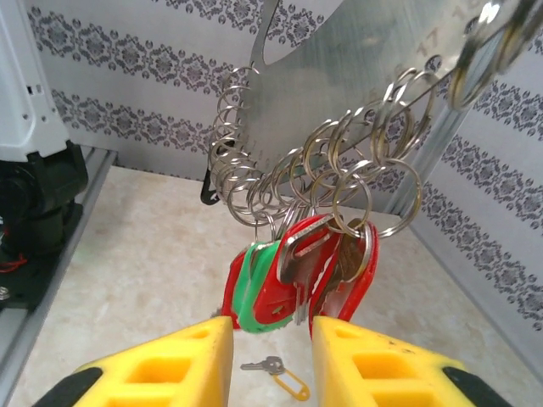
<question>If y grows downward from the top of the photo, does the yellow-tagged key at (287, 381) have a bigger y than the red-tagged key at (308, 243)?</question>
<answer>Yes.</answer>
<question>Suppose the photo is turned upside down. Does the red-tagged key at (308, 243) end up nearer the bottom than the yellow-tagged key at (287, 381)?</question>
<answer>Yes.</answer>
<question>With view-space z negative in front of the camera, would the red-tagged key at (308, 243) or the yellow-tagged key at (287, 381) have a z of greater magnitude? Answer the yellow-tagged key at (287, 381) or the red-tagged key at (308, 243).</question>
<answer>The yellow-tagged key.</answer>
